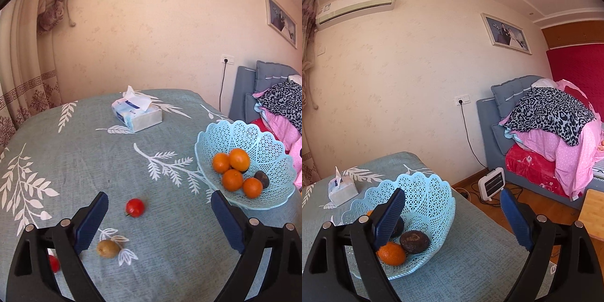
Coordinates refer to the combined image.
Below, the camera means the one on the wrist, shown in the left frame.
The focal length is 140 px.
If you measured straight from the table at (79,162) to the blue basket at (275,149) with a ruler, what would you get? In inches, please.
Approx. 17.1 inches
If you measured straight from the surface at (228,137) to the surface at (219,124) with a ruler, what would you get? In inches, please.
Approx. 1.6 inches
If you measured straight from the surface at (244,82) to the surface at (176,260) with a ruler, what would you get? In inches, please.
Approx. 64.5 inches
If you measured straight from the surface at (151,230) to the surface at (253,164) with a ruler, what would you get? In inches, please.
Approx. 10.0 inches
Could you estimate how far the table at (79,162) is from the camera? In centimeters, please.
Approx. 28.2 centimeters
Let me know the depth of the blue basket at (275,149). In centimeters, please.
Approx. 22.9 centimeters
